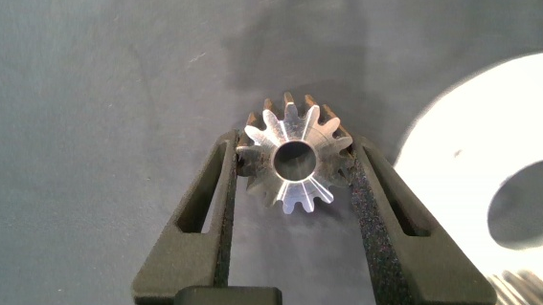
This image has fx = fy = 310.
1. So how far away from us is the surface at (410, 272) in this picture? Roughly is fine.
7 centimetres
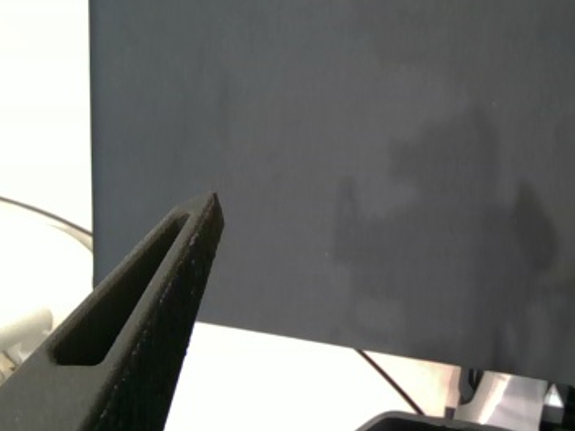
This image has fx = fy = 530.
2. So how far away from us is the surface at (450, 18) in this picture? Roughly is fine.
29 centimetres
